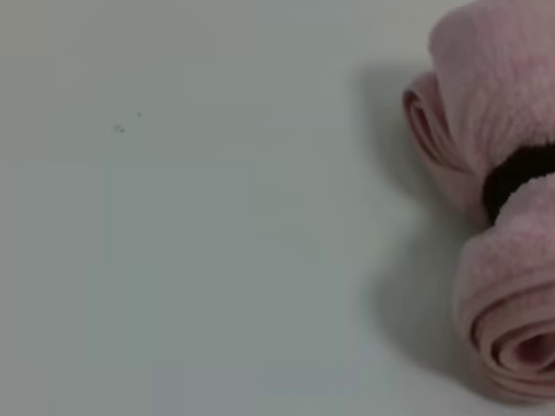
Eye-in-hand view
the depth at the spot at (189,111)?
Looks like 497 millimeters.

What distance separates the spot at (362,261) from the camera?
That's 444 millimeters.

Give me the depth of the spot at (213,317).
Close to 425 millimeters.

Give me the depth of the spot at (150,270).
Its depth is about 439 millimeters.

